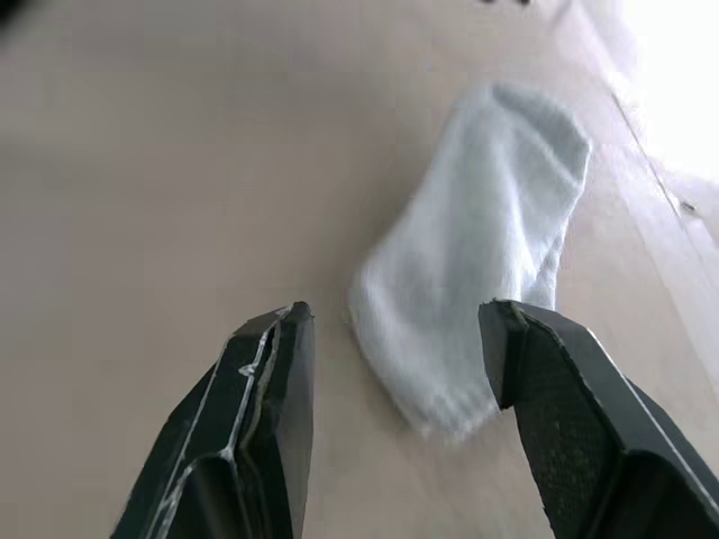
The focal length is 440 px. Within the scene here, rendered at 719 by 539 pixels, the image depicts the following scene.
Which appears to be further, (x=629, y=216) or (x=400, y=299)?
(x=629, y=216)

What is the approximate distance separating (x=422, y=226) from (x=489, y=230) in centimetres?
2.4

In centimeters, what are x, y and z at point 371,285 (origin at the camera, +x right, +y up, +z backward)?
(0.5, -0.7, -16.6)

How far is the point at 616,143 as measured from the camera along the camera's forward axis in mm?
290

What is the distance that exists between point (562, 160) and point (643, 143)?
16.3 cm

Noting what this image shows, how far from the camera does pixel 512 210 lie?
162 millimetres

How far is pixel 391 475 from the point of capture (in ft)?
0.44

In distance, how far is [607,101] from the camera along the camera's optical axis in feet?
1.05

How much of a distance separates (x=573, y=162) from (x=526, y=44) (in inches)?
8.46

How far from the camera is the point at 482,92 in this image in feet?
0.63

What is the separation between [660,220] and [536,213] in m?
0.13

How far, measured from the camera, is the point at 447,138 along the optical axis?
17.7 cm

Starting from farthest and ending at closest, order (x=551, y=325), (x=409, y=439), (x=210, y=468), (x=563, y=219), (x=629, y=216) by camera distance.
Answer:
1. (x=629, y=216)
2. (x=563, y=219)
3. (x=409, y=439)
4. (x=551, y=325)
5. (x=210, y=468)

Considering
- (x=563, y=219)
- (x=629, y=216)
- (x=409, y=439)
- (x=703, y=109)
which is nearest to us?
(x=409, y=439)

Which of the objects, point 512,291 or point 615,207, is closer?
point 512,291

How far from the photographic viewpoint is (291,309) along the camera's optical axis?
0.277ft

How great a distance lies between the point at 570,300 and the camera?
19.7 cm

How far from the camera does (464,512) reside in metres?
0.13

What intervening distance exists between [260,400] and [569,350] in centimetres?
4.6

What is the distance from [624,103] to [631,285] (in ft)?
0.61

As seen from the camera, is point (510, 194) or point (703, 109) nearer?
point (510, 194)

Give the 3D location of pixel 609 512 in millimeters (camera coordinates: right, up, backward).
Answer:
(33, -32, -57)

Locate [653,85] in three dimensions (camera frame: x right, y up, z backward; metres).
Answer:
(0.242, 0.150, -0.354)
